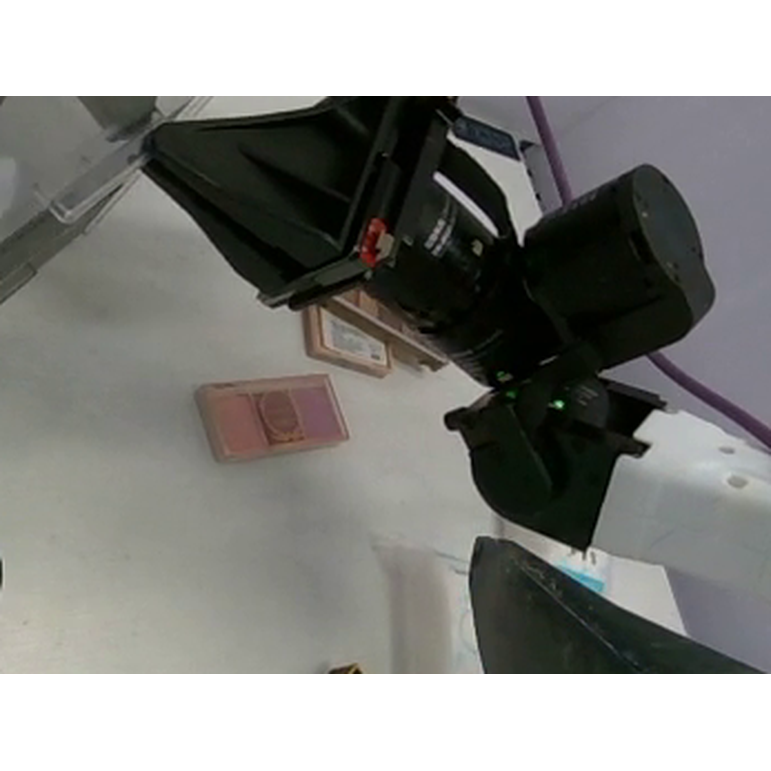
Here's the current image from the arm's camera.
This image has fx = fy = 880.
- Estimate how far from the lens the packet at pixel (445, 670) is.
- 514 millimetres
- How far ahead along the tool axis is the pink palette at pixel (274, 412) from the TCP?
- 280 millimetres
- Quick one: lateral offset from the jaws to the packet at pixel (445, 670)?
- right 113 millimetres
